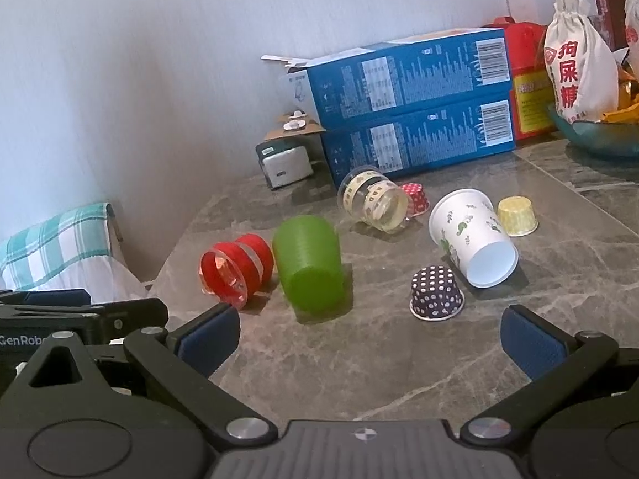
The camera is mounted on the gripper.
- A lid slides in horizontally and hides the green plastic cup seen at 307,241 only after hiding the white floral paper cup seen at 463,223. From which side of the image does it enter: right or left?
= right
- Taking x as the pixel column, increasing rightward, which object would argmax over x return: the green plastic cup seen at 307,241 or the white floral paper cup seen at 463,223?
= the white floral paper cup
